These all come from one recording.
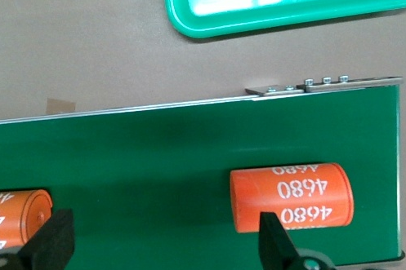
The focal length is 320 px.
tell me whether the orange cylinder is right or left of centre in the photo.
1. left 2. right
2. right
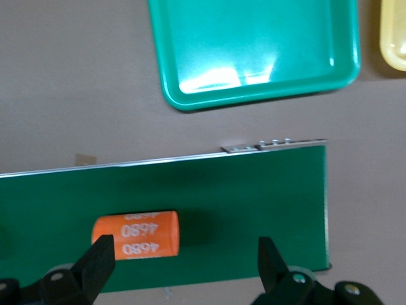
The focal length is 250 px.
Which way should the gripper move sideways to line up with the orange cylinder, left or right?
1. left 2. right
1. left
